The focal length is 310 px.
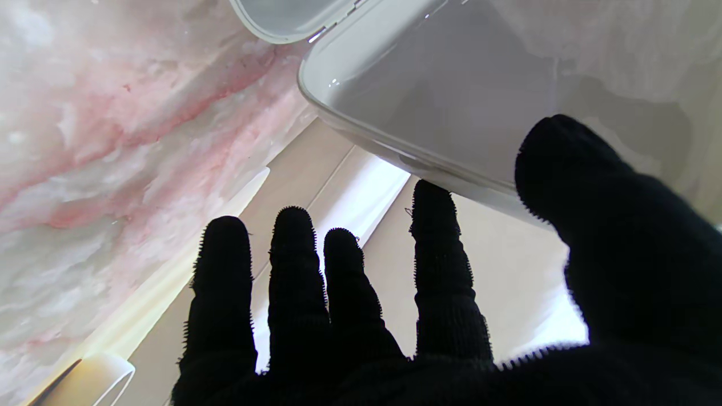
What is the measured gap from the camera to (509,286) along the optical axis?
38.0 centimetres

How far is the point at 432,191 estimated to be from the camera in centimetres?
12.4

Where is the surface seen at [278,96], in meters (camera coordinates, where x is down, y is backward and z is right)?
(-0.109, -0.318, -0.084)

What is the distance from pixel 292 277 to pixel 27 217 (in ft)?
0.653

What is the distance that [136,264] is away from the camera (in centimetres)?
31.5

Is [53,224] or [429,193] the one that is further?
[53,224]

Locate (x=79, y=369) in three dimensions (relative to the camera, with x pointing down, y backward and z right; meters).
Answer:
(0.174, -0.323, -0.296)

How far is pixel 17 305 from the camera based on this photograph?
8.91 inches

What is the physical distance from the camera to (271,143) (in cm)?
37.0

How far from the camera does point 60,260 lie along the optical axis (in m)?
0.232

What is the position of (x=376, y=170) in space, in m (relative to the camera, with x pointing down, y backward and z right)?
(-0.042, -0.402, 0.020)

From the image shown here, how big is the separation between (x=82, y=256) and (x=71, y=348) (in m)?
0.151

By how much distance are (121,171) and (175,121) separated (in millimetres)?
51

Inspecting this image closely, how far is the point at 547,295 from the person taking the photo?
37.5cm

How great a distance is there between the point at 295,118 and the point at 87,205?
0.730ft

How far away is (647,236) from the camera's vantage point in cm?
5.2

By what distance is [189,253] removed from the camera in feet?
1.181

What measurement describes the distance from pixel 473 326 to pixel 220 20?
9.13 inches

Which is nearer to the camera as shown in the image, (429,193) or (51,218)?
(429,193)

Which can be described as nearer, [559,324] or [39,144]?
[39,144]

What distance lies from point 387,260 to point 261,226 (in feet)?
0.511

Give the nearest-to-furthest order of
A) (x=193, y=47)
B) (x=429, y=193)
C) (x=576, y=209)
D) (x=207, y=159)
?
(x=576, y=209)
(x=429, y=193)
(x=193, y=47)
(x=207, y=159)

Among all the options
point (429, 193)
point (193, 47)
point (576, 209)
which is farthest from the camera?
point (193, 47)
